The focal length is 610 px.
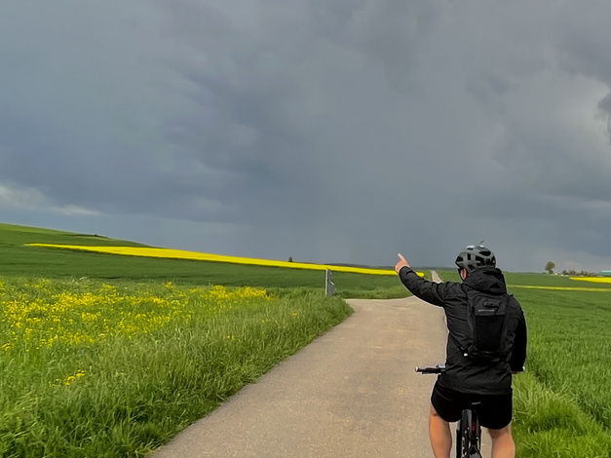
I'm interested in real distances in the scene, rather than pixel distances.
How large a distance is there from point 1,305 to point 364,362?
10.0m

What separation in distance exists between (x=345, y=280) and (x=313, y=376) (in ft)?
146

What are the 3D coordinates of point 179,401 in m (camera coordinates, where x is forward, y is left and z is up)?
(8.24, 1.32, -2.19)

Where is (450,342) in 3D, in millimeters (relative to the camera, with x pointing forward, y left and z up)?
(4285, -1068, -831)

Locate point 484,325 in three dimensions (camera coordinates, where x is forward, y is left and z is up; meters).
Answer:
(4.06, -1.26, -0.68)

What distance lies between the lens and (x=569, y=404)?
22.5 feet

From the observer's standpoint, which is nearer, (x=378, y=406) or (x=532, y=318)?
(x=378, y=406)

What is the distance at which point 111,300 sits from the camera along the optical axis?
2119 cm

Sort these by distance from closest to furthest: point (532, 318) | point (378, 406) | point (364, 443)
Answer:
point (364, 443), point (378, 406), point (532, 318)

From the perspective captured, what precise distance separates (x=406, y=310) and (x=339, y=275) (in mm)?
39332

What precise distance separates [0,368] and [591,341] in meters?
12.3

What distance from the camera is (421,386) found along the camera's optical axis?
9.39m

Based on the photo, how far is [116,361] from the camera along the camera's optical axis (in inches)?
376

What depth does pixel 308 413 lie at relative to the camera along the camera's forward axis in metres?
8.15

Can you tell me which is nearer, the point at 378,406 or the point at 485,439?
the point at 485,439

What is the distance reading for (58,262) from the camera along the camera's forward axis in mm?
52311

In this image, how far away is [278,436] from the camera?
283 inches

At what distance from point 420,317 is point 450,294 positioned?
17402mm

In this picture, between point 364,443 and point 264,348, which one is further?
point 264,348

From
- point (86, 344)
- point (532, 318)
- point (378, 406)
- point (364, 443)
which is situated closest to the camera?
point (364, 443)

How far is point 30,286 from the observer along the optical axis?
26228 millimetres

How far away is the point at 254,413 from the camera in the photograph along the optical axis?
8.26m

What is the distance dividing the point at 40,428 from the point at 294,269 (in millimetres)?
61779
